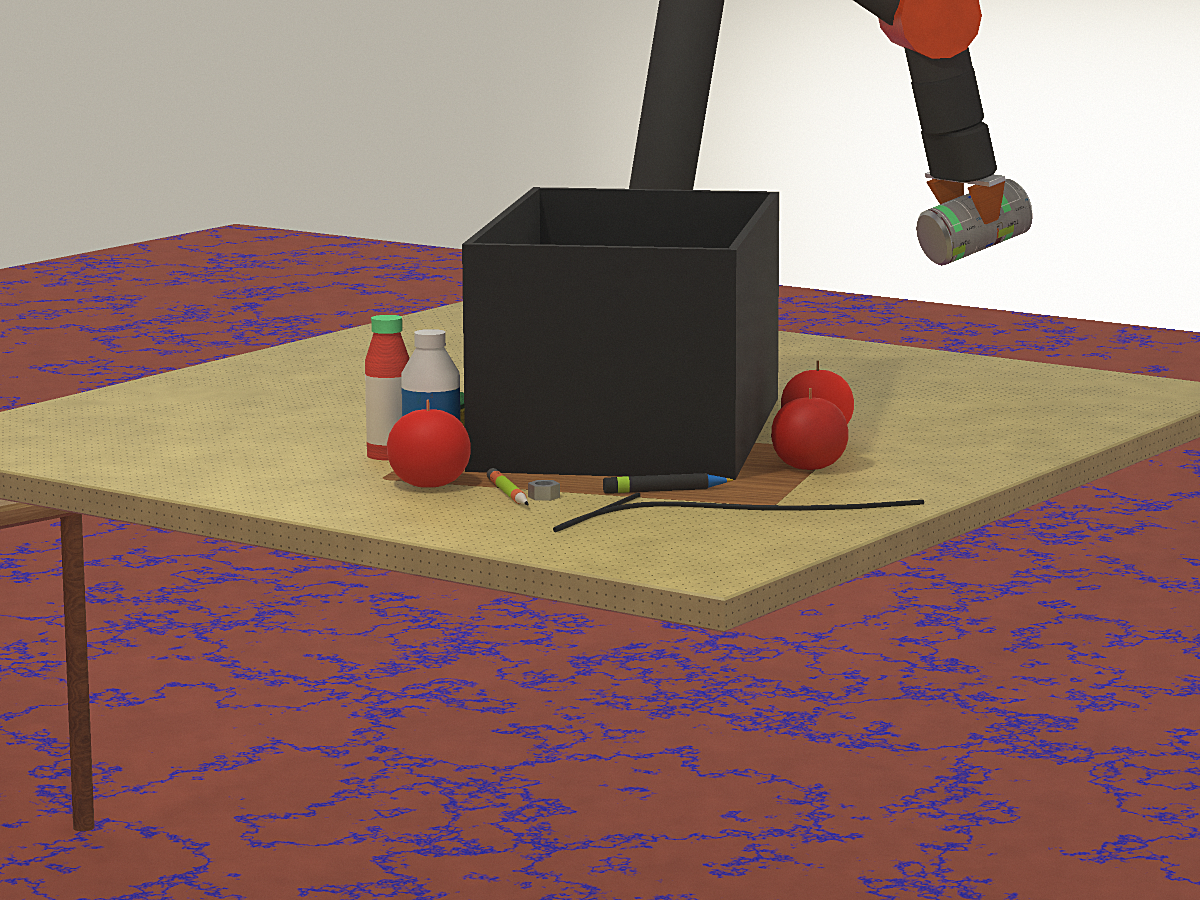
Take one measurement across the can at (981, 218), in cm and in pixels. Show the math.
True size ≈ 13.3 cm
Edge pixels: (920, 243), (1029, 200)
Size in the image = sqrt((1029 - 920)^2 + (243 - 200)^2) = 117 px
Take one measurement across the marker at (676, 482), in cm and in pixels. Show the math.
True size ≈ 12.2 cm
Edge pixels: (603, 485), (732, 480)
Size in the image = sqrt((732 - 603)^2 + (485 - 480)^2) = 129 px
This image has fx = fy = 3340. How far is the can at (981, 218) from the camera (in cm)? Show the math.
Depth = focal length * true size / size in the image = 3340 * 13.3 / 117 = 379.7 cm
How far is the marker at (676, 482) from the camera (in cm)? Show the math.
Depth = focal length * true size / size in the image = 3340 * 12.2 / 129 = 315.9 cm
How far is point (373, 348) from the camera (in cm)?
323.5
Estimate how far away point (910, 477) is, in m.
3.166
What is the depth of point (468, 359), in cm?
317.3
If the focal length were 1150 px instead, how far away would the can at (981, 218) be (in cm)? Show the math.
Depth = focal length * true size / size in the image = 1150 * 13.3 / 117 = 130.7 cm
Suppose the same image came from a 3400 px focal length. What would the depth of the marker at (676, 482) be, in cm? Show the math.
Depth = focal length * true size / size in the image = 3400 * 12.2 / 129 = 321.6 cm
